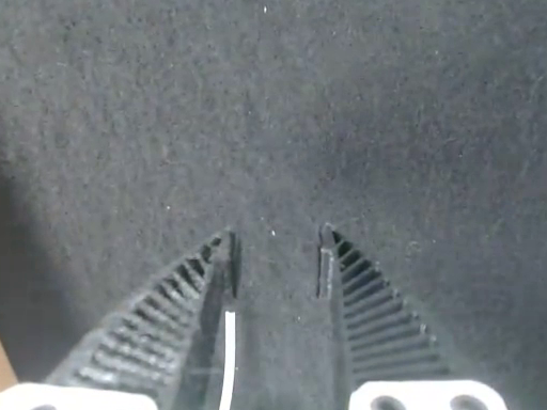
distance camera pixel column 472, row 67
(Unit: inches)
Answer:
roughly 6.4 in
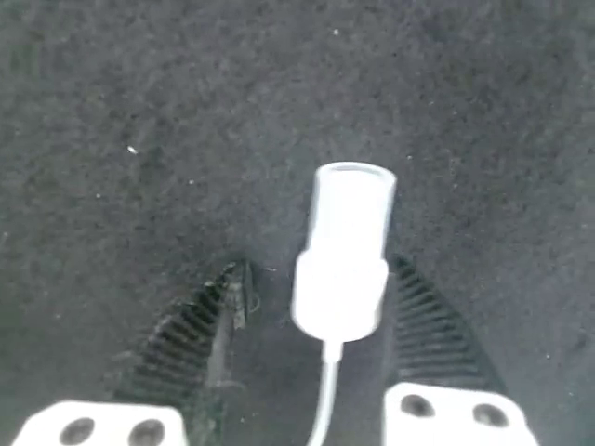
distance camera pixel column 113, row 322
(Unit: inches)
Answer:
roughly 4.5 in
